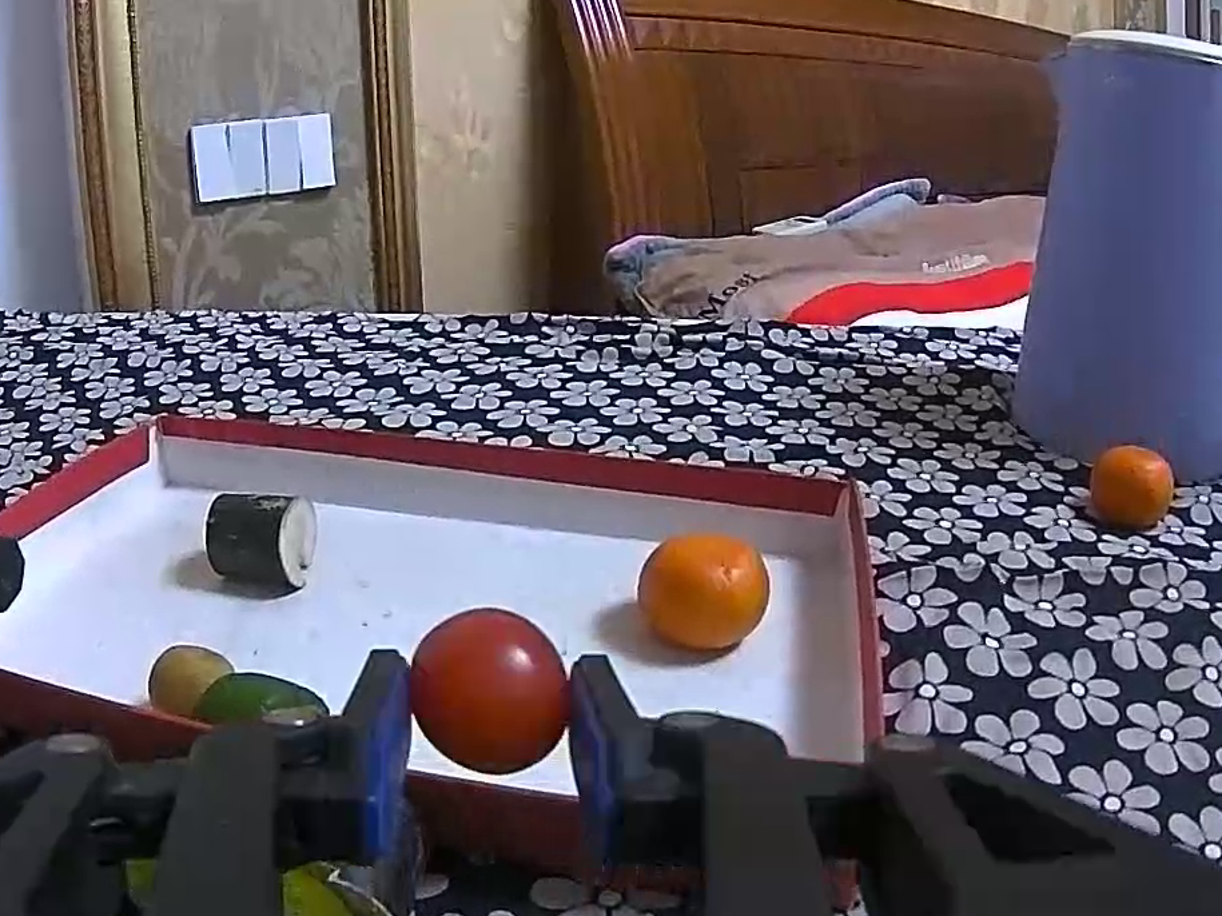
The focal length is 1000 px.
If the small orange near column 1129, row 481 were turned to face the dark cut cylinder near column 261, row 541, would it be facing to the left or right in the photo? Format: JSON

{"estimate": "left"}

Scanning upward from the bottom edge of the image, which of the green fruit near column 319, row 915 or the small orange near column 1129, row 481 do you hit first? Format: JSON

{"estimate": "the green fruit"}

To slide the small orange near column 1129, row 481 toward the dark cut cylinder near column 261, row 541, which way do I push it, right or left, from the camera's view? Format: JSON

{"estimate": "left"}

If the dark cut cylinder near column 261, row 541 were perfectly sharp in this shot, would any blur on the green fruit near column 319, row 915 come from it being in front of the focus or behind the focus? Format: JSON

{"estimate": "in front of the focus"}

